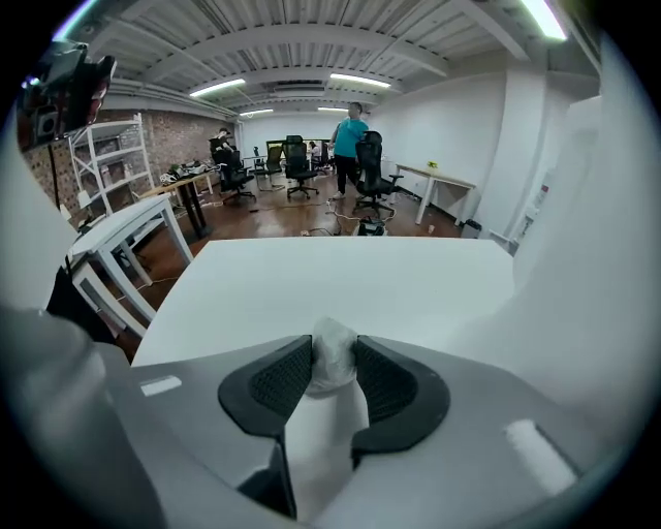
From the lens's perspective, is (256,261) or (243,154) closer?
(256,261)

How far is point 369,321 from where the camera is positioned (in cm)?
13.5

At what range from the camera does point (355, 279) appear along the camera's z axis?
0.176m

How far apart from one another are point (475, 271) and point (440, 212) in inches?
132.77

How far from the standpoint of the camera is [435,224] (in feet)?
7.353

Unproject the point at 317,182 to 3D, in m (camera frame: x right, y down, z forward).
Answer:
(-0.402, -2.219, 4.119)

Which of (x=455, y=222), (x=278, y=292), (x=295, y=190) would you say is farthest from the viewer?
(x=295, y=190)

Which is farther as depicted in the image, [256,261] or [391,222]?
[391,222]

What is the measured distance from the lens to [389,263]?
0.198 meters

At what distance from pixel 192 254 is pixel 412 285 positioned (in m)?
2.123

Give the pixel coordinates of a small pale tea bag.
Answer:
(333, 351)

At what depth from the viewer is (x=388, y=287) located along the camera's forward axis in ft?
0.546

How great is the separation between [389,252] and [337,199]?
2.895 meters

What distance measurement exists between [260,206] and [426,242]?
2890 mm

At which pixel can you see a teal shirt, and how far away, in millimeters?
(351,134), 2150 millimeters

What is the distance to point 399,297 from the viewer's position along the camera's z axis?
0.157 m

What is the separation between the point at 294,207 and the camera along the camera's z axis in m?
2.516

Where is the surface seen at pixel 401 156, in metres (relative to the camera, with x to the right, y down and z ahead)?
(1.891, -2.848, 3.584)

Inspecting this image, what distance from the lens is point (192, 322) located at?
0.121 meters
